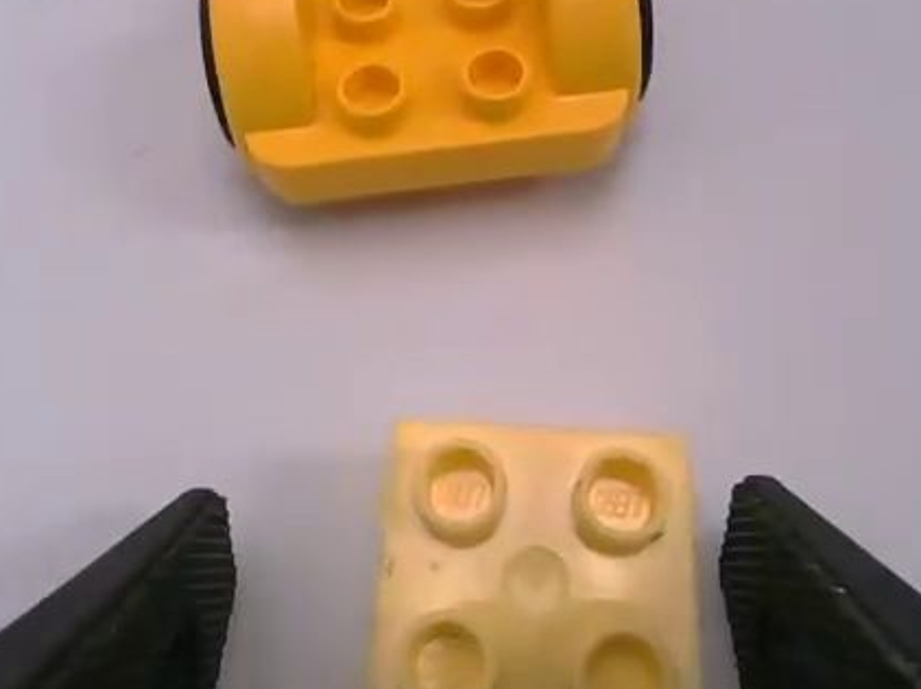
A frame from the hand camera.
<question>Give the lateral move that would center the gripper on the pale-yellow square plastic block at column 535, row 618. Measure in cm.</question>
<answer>0.5 to the right</answer>
